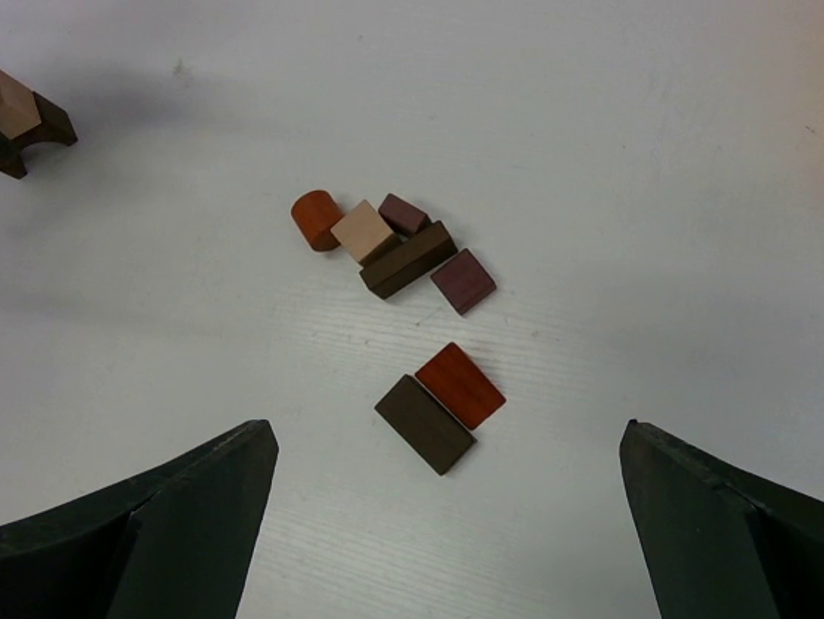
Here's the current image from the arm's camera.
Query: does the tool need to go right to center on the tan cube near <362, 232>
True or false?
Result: False.
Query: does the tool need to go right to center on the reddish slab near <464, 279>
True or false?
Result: True.
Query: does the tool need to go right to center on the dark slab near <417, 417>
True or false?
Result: False.
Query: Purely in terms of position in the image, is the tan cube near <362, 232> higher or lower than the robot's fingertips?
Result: Higher.
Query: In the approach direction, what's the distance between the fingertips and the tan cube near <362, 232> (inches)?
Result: ~8.2 in.
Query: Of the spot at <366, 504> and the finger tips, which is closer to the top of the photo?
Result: The finger tips.
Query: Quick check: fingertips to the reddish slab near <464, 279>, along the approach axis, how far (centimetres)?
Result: ~18.6 cm.
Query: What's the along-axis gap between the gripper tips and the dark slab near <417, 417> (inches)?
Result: ~4.7 in.
